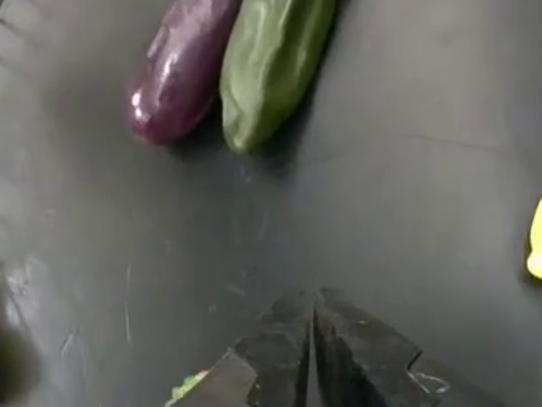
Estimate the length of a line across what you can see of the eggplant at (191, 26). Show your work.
Real span ≈ 3.4 cm
Edges: (166, 14), (226, 43)
Span in pixels = √((226 − 166)² + (43 − 14)²) = 67 px
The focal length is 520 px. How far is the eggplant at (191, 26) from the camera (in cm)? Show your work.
Depth = focal length × real span ÷ span in pixels = 520 × 3.4 ÷ 67 = 26.4 cm
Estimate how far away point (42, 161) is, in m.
0.32
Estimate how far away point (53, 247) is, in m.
0.30
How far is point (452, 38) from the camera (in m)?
0.24
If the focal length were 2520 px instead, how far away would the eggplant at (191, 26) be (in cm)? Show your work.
Depth = focal length × real span ÷ span in pixels = 2520 × 3.4 ÷ 67 = 127.9 cm
